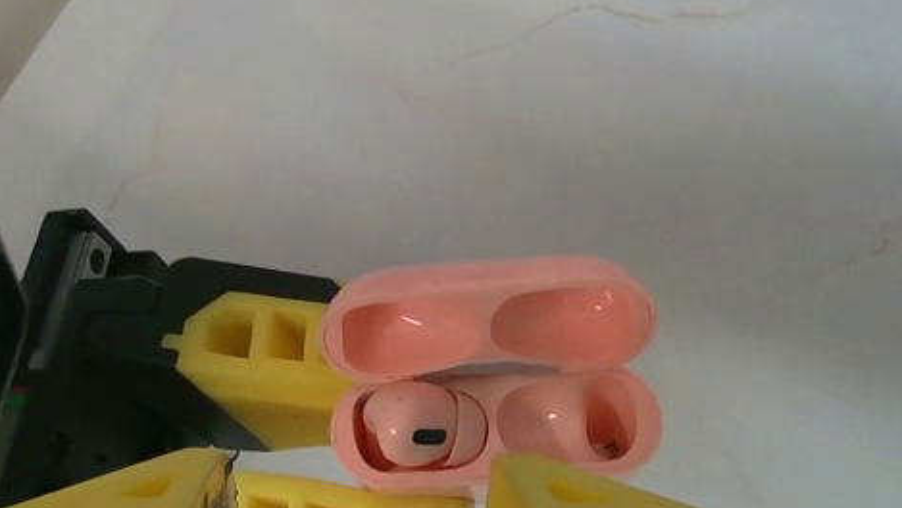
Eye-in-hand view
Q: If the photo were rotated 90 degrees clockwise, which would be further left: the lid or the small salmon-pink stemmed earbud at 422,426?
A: the small salmon-pink stemmed earbud
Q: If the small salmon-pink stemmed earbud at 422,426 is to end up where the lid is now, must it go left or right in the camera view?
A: right
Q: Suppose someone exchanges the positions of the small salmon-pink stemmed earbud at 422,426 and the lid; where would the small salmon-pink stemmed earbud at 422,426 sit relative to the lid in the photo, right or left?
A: right
